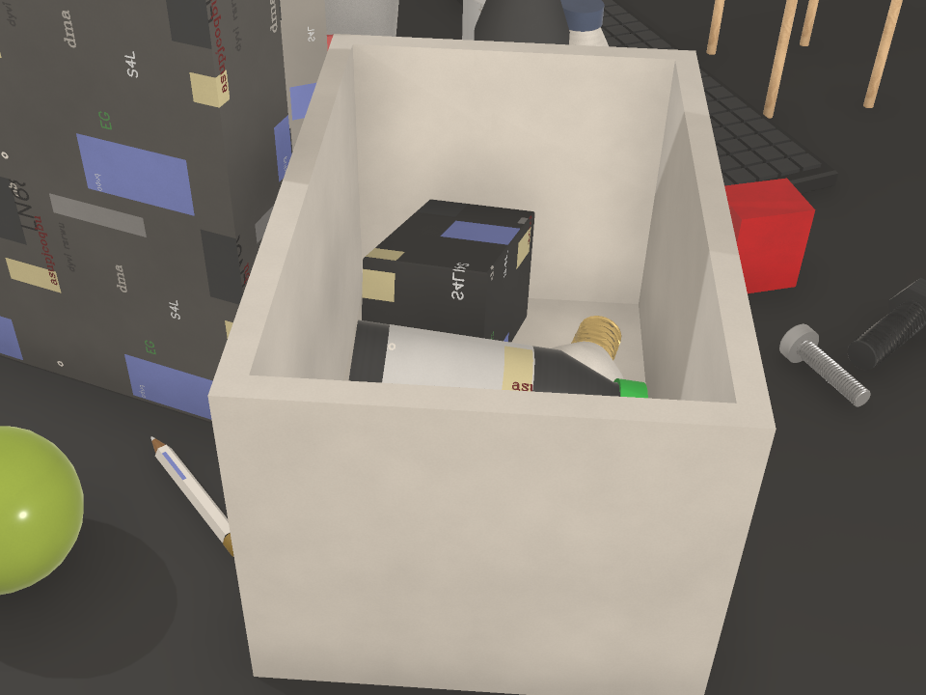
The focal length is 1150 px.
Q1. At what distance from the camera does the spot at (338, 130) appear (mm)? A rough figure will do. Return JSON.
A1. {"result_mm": 593}

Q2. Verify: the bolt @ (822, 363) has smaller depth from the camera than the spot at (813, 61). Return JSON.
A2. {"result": true}

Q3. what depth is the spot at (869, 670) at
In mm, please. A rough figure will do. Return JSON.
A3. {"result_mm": 525}

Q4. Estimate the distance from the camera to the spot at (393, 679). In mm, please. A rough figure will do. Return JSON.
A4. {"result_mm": 510}

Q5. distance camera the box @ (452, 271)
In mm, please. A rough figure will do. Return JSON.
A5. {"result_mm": 564}

